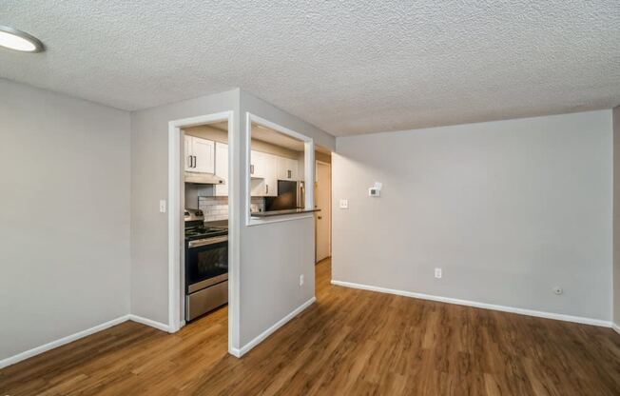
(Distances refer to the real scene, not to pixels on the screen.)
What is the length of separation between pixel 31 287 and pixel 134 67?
6.84ft

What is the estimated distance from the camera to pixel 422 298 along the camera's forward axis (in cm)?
385

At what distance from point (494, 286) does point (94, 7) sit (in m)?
4.44

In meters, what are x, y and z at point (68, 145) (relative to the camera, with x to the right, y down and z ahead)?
(-2.27, -0.50, 2.66)

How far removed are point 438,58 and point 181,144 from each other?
2.44 m

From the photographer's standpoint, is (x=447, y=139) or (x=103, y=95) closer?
(x=103, y=95)

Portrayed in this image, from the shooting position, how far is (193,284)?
3.07 m

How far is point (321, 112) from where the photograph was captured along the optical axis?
3141 mm

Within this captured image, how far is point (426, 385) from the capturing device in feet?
6.91

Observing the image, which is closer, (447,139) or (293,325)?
(293,325)

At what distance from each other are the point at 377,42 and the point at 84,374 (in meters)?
3.19

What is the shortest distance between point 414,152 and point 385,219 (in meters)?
1.01

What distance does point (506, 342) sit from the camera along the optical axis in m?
2.71

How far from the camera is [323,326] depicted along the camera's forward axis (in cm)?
301

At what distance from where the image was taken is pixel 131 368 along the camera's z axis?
2264 mm

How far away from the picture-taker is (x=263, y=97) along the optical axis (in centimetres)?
267

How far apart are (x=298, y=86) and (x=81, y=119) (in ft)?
7.07

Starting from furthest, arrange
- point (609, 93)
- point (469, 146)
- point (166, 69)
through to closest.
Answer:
1. point (469, 146)
2. point (609, 93)
3. point (166, 69)

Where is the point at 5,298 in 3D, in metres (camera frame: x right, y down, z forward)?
(-2.47, 0.81, 2.29)

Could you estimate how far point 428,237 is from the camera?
12.5ft

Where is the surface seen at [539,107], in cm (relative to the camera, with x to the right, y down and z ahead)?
(237, -94, 292)

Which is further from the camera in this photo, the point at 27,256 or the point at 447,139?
the point at 447,139

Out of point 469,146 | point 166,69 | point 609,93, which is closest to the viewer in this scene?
point 166,69
